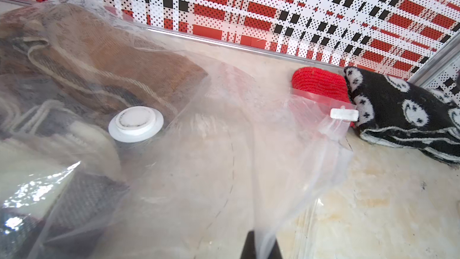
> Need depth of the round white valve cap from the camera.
22.2 cm.
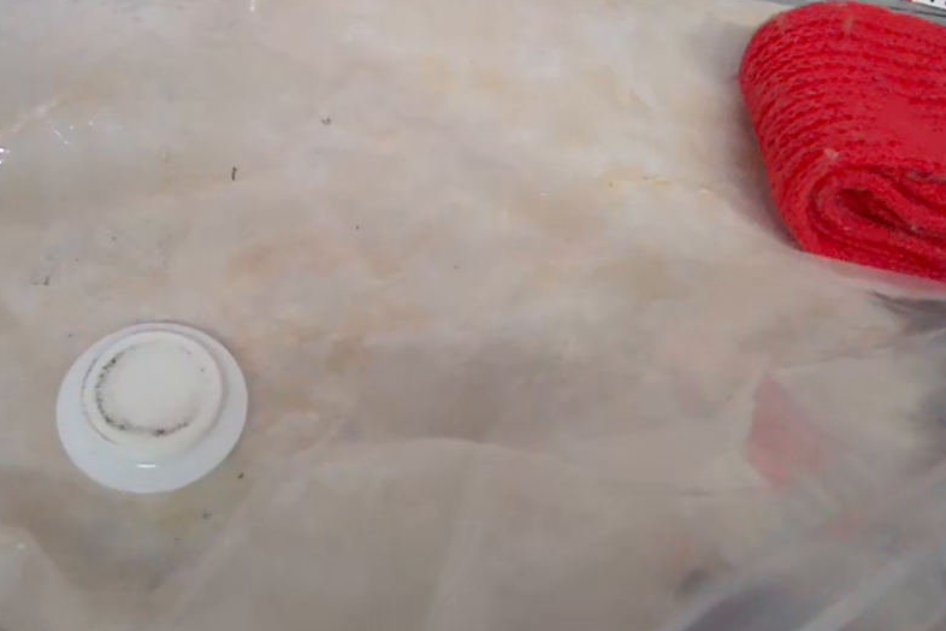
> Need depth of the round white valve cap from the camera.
25.2 cm.
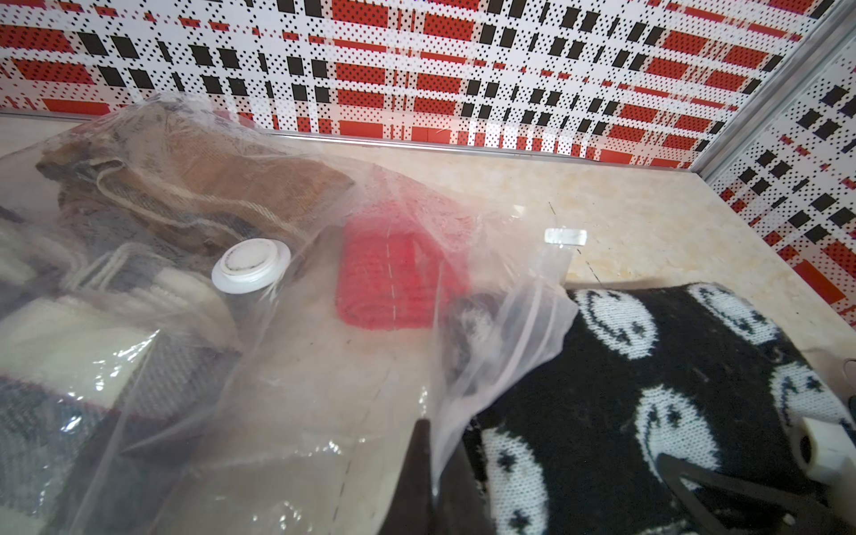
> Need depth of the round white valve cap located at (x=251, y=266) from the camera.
22.4 cm.
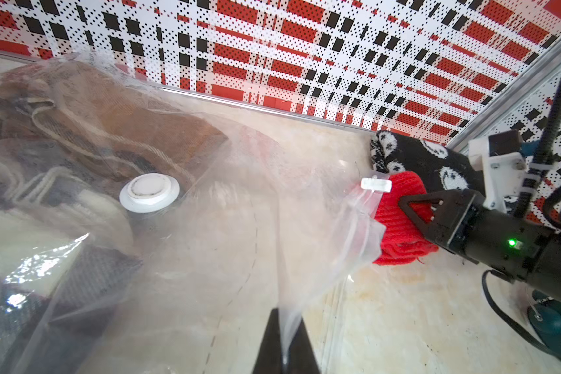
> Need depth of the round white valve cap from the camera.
26.6 cm.
